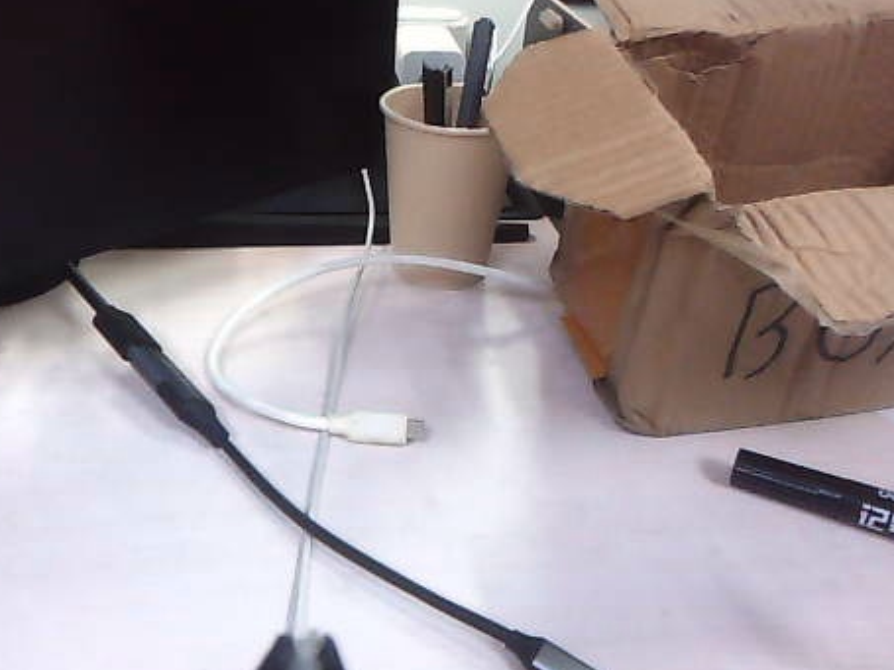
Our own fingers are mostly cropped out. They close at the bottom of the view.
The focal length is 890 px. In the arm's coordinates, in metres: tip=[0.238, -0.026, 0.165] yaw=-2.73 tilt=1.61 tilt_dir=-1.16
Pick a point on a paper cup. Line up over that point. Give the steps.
Paper cup: at (443, 187)
Spot straight below the gripper: below the picture
Offset right in the picture ~ 0.036 m
Offset up in the picture ~ 0.357 m
Picture right, in the arm's axes = (cos(yaw), sin(yaw)) = (cos(-2.73), sin(-2.73)) = (-0.916, -0.400)
Picture up, in the arm's axes = (-sin(yaw), cos(yaw)) = (0.400, -0.916)
Move = offset right * picture right + offset up * picture up = 0.036 * (-0.916, -0.400) + 0.357 * (0.400, -0.916) = (0.110, -0.341) m
Goal = tip + move = (0.238, -0.026) + (0.110, -0.341) = (0.348, -0.367) m
Length of the move = sqrt(0.110**2 + (-0.341)**2) = 0.358 m
Lined up before the move (within 0.02 m)? 0.358 >= 0.02, so no
